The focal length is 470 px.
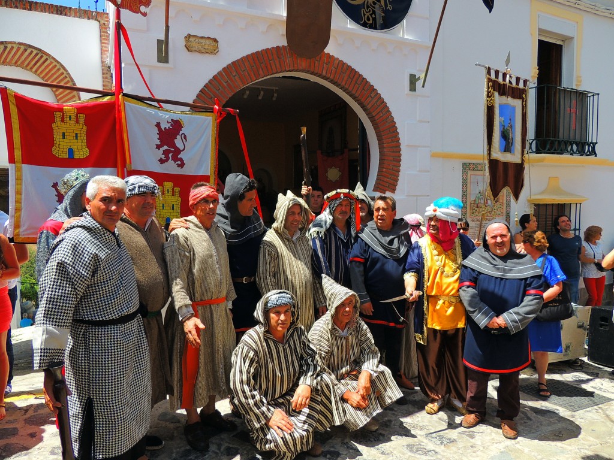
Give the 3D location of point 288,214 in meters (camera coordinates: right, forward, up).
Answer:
(-0.13, 3.34, 0.11)

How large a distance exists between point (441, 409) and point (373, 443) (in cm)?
76

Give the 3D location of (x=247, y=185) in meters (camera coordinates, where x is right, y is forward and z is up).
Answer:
(-0.41, 3.20, 0.30)

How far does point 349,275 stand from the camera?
377cm

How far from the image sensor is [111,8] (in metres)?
5.51

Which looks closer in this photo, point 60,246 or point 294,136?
point 60,246

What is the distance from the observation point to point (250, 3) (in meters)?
5.30

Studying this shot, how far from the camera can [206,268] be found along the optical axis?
292 centimetres

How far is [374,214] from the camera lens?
148 inches

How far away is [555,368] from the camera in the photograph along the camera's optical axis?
473cm

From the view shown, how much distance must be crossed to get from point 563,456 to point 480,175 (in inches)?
186

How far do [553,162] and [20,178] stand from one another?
291 inches

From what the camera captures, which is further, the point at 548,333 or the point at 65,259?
the point at 548,333

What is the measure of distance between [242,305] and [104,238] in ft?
4.12

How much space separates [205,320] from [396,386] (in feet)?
4.70

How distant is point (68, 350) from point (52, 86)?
2311 mm

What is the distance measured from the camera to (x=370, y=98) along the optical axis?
19.5 ft

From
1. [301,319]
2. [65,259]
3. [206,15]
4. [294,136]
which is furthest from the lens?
[294,136]

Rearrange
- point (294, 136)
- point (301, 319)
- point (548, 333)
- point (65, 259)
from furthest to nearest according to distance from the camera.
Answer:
1. point (294, 136)
2. point (548, 333)
3. point (301, 319)
4. point (65, 259)

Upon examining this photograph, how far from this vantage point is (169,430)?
10.5ft

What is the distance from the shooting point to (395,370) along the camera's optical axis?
12.7 ft

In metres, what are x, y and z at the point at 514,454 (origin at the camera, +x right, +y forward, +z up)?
(1.32, 2.98, -1.43)

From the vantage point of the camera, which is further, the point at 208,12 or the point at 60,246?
the point at 208,12
